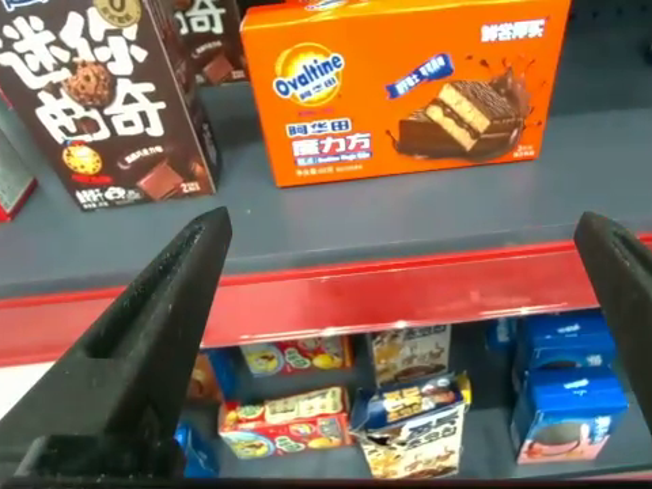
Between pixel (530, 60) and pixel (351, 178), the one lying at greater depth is pixel (351, 178).
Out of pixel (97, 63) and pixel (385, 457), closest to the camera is pixel (97, 63).
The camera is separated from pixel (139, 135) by 27 centimetres.
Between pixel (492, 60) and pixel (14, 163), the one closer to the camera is pixel (492, 60).
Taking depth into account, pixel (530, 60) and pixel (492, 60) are 2 centimetres apart.
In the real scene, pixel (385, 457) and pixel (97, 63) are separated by 41 centimetres, point to point.
